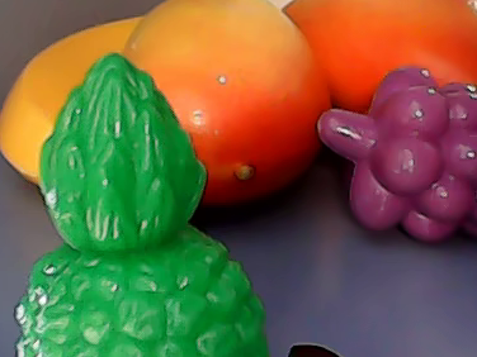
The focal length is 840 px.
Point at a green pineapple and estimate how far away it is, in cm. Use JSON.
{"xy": [141, 350], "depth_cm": 12.4}
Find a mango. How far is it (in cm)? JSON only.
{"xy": [414, 33], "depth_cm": 26.2}
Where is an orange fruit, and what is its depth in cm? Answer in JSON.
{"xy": [223, 84], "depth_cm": 21.7}
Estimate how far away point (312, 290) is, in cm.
21.1
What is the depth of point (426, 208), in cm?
21.5
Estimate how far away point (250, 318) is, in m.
0.13
